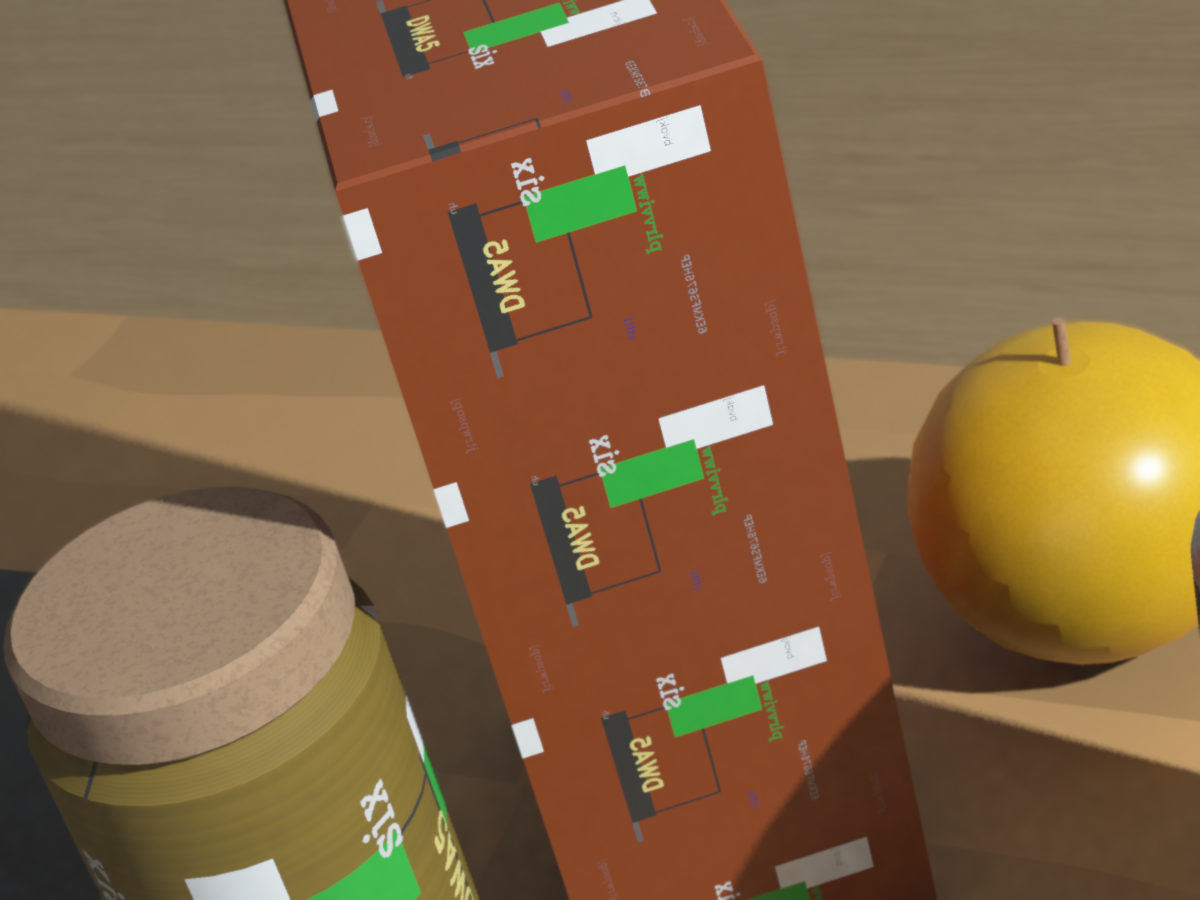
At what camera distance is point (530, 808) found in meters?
0.524

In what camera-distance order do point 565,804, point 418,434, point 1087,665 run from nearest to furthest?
point 418,434 → point 565,804 → point 1087,665

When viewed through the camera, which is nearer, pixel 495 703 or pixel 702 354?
pixel 702 354

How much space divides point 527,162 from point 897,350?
1882 mm

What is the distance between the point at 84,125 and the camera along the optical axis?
118.01 inches

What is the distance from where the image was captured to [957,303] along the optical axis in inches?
89.44

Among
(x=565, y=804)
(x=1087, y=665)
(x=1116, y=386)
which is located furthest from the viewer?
(x=1087, y=665)

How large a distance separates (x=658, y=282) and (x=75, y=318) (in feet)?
1.271

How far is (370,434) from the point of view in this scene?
2.141ft

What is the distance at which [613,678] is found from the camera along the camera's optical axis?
429 millimetres

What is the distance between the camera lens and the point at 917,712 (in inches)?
20.52

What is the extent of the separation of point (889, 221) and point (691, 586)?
202.2cm

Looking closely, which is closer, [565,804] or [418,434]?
[418,434]

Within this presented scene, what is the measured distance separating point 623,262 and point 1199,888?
0.176 metres

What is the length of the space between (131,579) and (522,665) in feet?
0.224

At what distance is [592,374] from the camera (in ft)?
1.295

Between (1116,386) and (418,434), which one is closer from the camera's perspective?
(418,434)

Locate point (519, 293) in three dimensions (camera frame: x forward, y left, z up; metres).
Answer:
(0.384, 0.012, 0.024)

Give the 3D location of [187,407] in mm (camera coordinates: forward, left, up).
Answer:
(684, 114, 12)

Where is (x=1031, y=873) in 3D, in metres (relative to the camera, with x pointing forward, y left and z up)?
(0.478, -0.083, -0.082)

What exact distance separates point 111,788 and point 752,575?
0.371 feet

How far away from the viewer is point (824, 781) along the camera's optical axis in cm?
45.3

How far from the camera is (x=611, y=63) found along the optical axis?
1.245 ft
